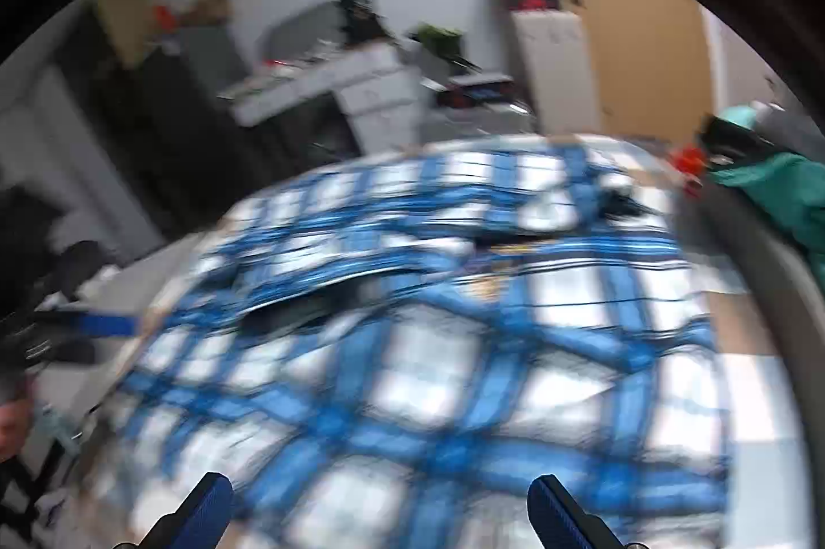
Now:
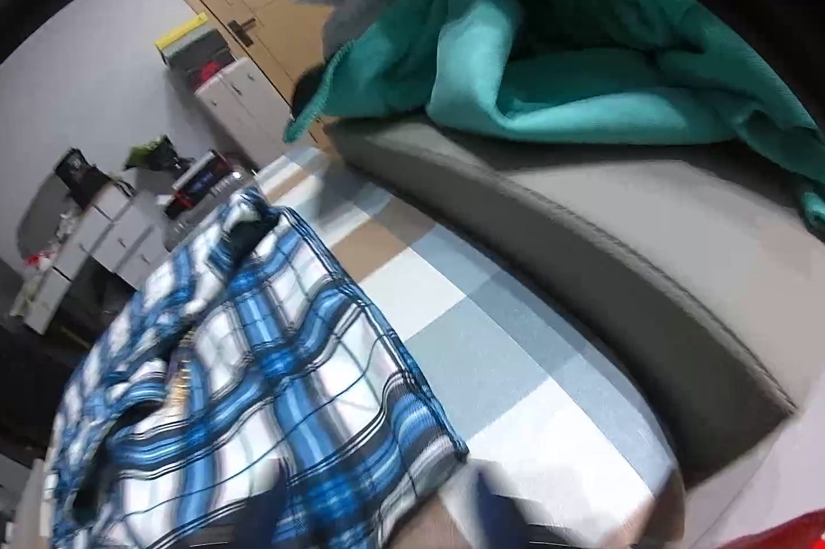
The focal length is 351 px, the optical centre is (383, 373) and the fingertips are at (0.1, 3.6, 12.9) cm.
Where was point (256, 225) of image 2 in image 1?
[621, 201]
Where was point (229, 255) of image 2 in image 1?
[593, 208]
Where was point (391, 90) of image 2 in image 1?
[803, 221]
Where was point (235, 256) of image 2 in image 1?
[595, 211]
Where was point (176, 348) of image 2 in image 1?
[489, 246]
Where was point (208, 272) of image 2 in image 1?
[566, 206]
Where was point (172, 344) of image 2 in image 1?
[488, 240]
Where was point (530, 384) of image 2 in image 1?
[783, 540]
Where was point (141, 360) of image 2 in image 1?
[446, 232]
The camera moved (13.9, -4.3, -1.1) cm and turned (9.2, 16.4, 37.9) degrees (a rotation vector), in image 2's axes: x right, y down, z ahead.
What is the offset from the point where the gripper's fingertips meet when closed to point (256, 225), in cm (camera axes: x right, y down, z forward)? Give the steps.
Match in image 1: (621, 201)
Lens distortion: too large to triangulate
Depth by eye ~ 28.4 cm
Right of the camera ~ -11.6 cm
Down from the camera ~ -13.5 cm
From the fingertips = (right, down, depth) - fingertips = (-11.6, -13.5, 28.4) - (0.1, 3.6, 12.9) = (-11.7, -17.1, 15.5) cm
Would the fingertips close on that exact spot? no
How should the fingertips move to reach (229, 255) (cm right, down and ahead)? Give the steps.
Match in image 1: (593, 208)
Lens distortion: too large to triangulate
Depth by eye ~ 28.0 cm
Right of the camera ~ -13.8 cm
Down from the camera ~ -10.6 cm
From the fingertips = (right, down, depth) - fingertips = (-13.8, -10.6, 28.0) - (0.1, 3.6, 12.9) = (-13.9, -14.2, 15.1) cm
Would the fingertips close on that exact spot? no
